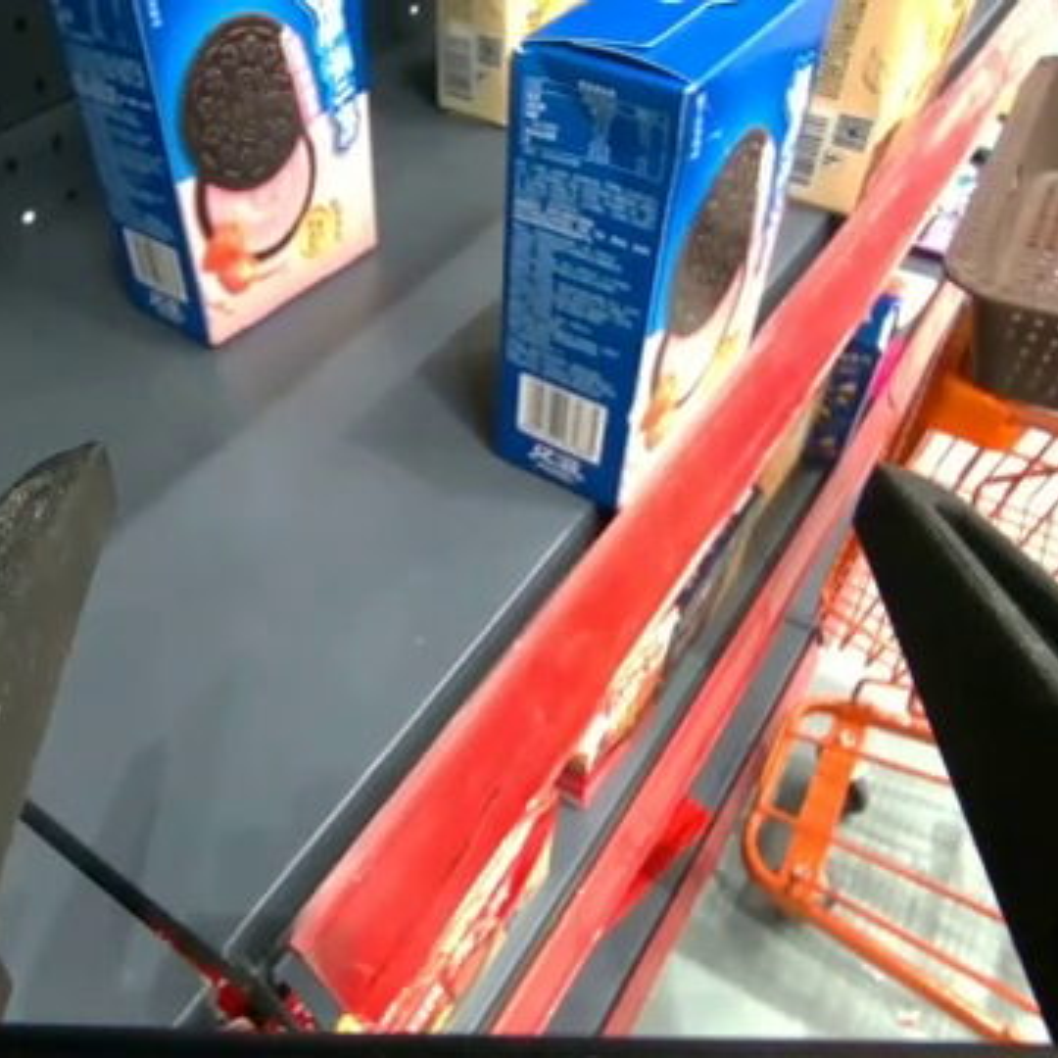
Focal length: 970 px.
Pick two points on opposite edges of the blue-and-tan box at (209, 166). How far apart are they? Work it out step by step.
True size ≈ 10.1 cm
Endpoints: (100, 174), (370, 156)
Size in the image = √((370 − 100)² + (174 − 156)²) = 271 px
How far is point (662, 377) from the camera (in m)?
0.283
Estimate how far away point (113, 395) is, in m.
0.335
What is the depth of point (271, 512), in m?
0.296
